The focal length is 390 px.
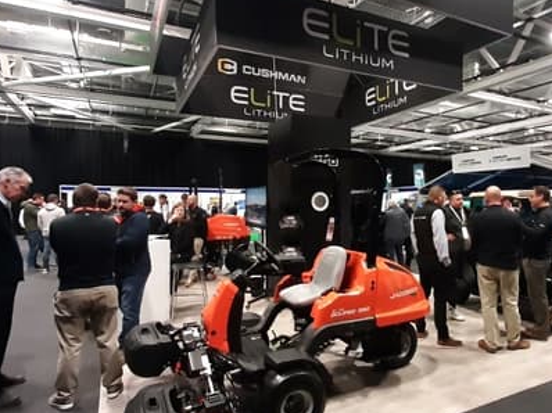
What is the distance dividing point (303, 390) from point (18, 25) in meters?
7.37

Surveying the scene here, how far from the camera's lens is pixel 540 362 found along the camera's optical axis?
3364 mm

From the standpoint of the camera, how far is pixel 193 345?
2817 mm

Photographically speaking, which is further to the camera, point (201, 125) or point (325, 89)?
point (201, 125)

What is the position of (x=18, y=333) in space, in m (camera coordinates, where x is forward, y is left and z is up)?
(4.90, 2.78, -1.41)

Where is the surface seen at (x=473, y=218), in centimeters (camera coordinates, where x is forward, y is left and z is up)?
(384, -209, -12)

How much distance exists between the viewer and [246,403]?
9.40 ft

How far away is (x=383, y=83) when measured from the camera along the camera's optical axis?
18.1 ft

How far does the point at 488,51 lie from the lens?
6.95m

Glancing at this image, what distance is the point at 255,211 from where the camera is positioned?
1001cm

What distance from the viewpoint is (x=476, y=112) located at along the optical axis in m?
10.9

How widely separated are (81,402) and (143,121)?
1348 cm

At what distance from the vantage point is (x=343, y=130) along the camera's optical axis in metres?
5.85

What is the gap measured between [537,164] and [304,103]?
11.5 metres

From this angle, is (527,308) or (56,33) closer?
(527,308)

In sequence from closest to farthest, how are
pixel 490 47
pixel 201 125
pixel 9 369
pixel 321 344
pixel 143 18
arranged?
pixel 321 344 < pixel 9 369 < pixel 143 18 < pixel 490 47 < pixel 201 125

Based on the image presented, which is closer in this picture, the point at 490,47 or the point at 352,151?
the point at 352,151

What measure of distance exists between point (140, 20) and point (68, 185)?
1202 cm

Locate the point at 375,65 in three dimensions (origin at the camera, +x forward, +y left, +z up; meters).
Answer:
(3.31, -0.89, 1.22)

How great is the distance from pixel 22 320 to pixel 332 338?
14.2ft

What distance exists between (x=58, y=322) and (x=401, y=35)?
140 inches

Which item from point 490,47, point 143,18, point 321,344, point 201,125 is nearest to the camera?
point 321,344

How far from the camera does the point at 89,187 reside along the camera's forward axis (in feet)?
10.2
